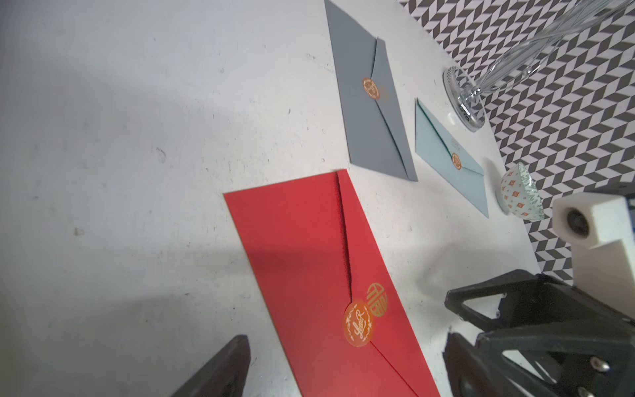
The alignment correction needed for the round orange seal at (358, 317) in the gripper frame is 1.7 cm to the right and 6.2 cm down.
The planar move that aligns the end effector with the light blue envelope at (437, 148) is 16.7 cm to the right and 1.3 cm up.
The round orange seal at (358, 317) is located 8.8 cm from the end effector's fingertips.
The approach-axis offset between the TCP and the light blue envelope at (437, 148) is 31.2 cm.
